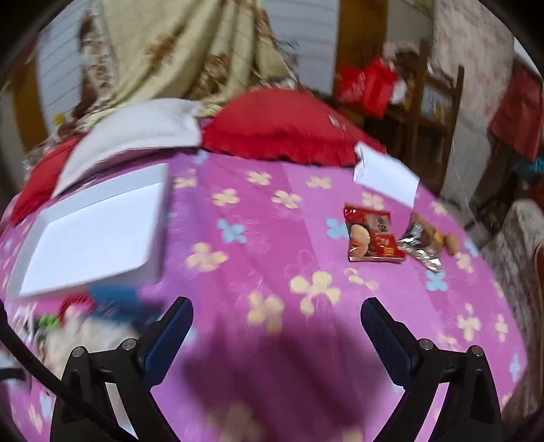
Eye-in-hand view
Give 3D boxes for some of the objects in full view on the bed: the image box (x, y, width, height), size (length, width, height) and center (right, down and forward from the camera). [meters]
1. red snack packet: [344, 204, 61, 59], [0.080, 0.069, 0.016], [0.121, 0.013, 0.232] m

